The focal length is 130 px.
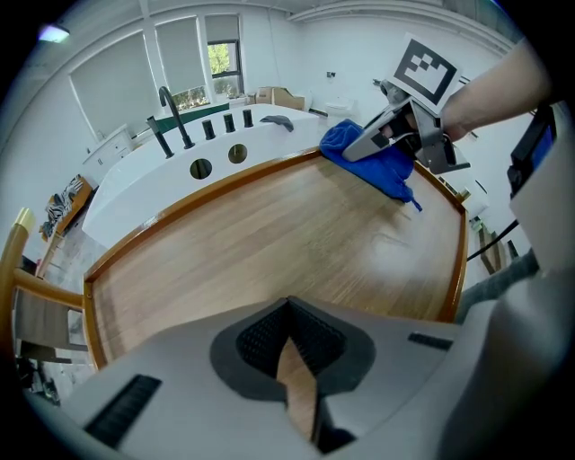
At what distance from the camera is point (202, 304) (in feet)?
0.33

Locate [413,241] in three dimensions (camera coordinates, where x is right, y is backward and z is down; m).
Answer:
(0.165, -0.141, 0.013)

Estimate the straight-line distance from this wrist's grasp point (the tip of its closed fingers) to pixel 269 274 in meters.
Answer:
0.03

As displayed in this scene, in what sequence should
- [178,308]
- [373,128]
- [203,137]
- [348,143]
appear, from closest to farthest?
[178,308] < [373,128] < [348,143] < [203,137]

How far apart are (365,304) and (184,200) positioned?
0.712ft

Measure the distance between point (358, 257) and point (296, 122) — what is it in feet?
2.86

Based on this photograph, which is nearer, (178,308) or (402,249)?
(178,308)

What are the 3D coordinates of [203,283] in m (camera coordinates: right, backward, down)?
(-0.076, -0.108, 0.048)

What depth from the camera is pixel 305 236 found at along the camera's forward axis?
13.7cm

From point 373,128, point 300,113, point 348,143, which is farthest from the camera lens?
point 300,113

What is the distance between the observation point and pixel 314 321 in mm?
74

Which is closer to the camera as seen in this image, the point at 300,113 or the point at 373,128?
the point at 373,128

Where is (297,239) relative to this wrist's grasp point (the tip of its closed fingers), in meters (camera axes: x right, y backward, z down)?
(0.002, -0.025, -0.045)

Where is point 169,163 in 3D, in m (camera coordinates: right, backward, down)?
(-0.510, -0.443, -0.291)

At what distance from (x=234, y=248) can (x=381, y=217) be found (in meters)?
0.18

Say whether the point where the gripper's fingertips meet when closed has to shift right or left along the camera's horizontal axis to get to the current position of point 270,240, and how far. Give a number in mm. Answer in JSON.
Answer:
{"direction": "left", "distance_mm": 24}

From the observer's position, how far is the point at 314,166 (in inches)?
7.64

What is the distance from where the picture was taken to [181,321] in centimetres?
8.9

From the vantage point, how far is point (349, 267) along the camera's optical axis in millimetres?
123

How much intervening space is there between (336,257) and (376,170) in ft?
0.47

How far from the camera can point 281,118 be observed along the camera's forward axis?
0.62 meters

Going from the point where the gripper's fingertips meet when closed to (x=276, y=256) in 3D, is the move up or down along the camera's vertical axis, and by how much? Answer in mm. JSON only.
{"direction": "up", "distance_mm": 30}

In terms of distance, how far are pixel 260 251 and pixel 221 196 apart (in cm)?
8.8

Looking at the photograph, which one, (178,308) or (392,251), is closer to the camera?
(178,308)

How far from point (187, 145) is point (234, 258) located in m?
0.67

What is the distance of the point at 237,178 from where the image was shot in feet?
0.51

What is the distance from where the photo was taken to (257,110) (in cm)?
81.0
